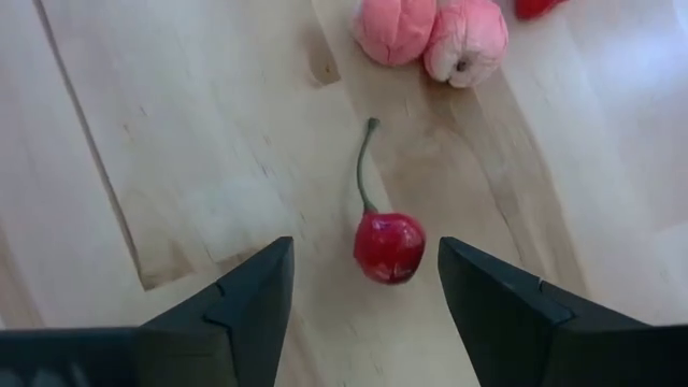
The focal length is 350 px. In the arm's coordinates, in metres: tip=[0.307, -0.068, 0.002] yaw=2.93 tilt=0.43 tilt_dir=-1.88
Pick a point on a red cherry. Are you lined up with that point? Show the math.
Red cherry: at (389, 247)
Spot straight below the gripper: (378, 253)
Gap right in the picture ~ 0.002 m
Gap up in the picture ~ 0.001 m
Picture right, in the arm's axes = (cos(yaw), sin(yaw)) = (cos(2.93), sin(2.93)) = (-0.978, 0.210)
Picture up, in the arm's axes = (-sin(yaw), cos(yaw)) = (-0.210, -0.978)
Move = gap right * picture right + gap up * picture up = 0.002 * (-0.978, 0.210) + 0.001 * (-0.210, -0.978) = (-0.002, -0.001) m
New position = tip + move = (0.307, -0.068) + (-0.002, -0.001) = (0.305, -0.069) m
Length of the move = sqrt((-0.002)**2 + (-0.001)**2) = 0.002 m
Lined up (within 0.02 m)? 0.002 < 0.02, so yes
